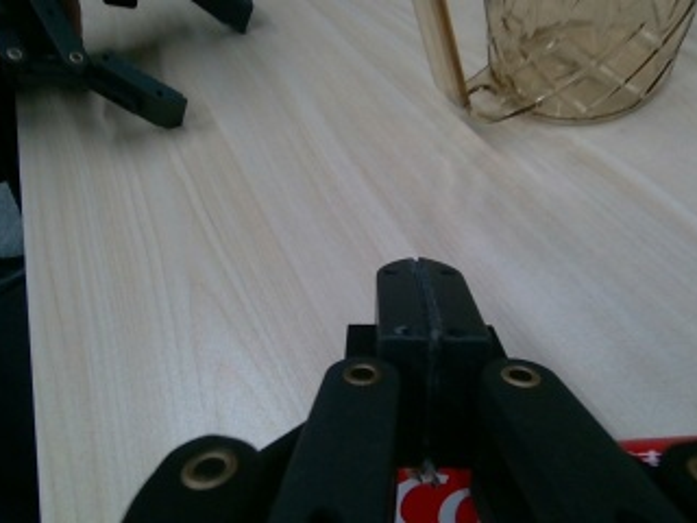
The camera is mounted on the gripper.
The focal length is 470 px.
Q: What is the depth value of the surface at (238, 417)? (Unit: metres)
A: approximately 0.152 metres
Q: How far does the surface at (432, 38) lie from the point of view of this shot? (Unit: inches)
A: approximately 6.2 inches
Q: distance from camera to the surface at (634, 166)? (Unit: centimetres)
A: approximately 16.5 centimetres
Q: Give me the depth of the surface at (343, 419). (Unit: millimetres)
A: approximately 60 millimetres
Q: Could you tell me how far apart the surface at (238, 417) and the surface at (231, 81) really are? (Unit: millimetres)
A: approximately 181 millimetres
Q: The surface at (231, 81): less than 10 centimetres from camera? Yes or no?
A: no
